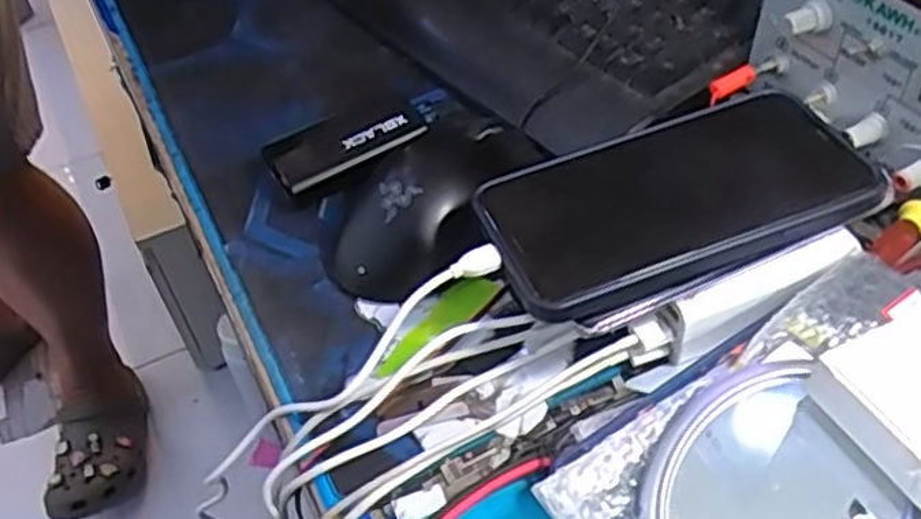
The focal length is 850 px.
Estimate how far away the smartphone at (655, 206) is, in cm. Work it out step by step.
Edges: (502, 264), (845, 140)
True size across the line of sight ~ 15.5 cm
Apparent size = sqrt((845 - 502)**2 + (264 - 140)**2) = 365 px
Distance = focal length * true size / apparent size = 850 * 15.5 / 365 = 36.1 cm
